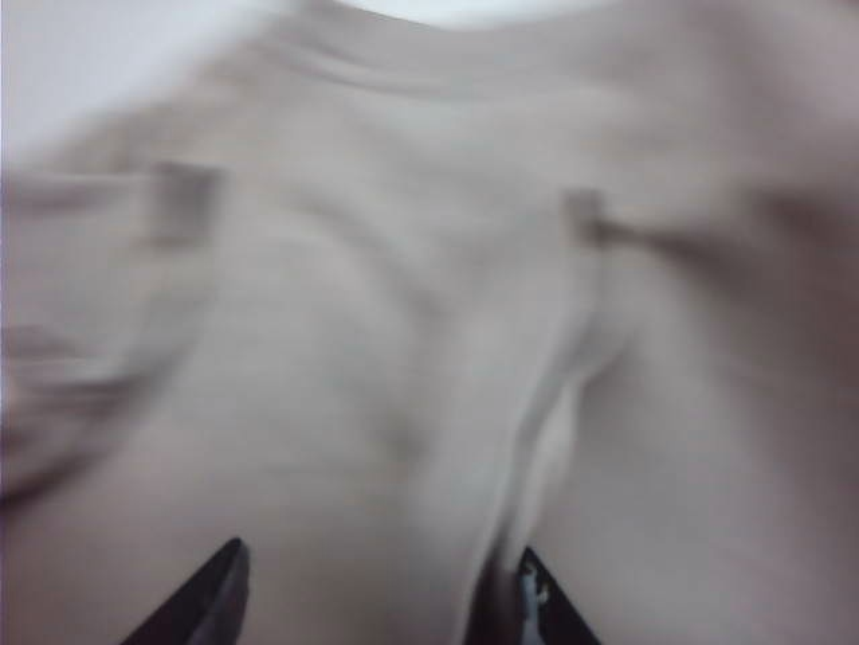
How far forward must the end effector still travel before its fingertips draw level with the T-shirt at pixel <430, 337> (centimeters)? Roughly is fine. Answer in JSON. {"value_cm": 11}
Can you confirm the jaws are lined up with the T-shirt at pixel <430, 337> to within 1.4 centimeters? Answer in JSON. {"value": false}
